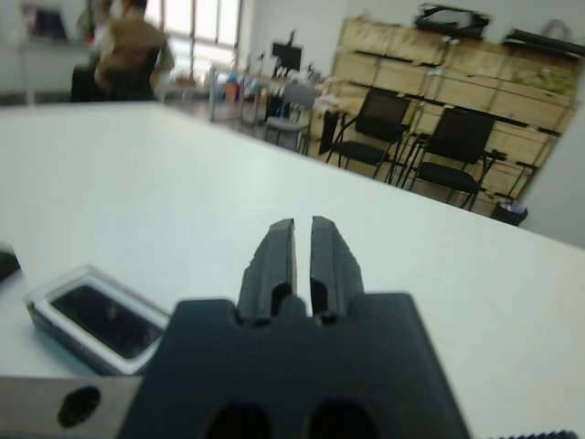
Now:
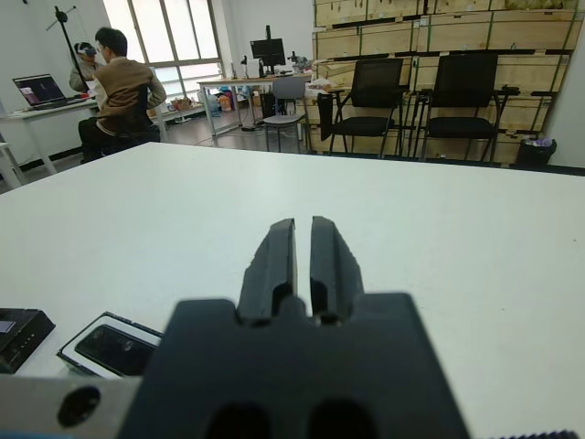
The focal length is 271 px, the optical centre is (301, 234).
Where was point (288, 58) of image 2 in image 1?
[304, 67]
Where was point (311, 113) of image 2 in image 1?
[314, 126]
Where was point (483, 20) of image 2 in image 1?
[490, 86]
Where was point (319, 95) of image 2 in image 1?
[326, 111]
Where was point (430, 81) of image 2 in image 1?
[431, 128]
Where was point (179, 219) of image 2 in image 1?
[178, 191]
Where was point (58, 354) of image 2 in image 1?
[28, 307]
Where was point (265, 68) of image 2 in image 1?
[280, 70]
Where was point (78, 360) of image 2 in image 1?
[52, 320]
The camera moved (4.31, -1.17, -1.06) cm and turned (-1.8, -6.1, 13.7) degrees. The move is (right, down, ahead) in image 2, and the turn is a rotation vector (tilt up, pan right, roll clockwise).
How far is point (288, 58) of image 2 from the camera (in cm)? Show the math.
In image 1: (304, 67)
Lens distortion: small
With the camera's turn undone = (304, 67) rotated by (1.8, 6.1, -13.7) degrees = (291, 56)
Parallax in x = 291 − 288 = 3 px, too small to triangulate
Estimated depth ≈ 380.3 cm
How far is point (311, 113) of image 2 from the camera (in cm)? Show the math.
In image 1: (314, 126)
Lens distortion: small
With the camera's turn undone = (314, 126) rotated by (1.8, 6.1, -13.7) degrees = (316, 112)
Parallax in x = 316 − 311 = 5 px, too small to triangulate
Estimated depth ≈ 267.5 cm
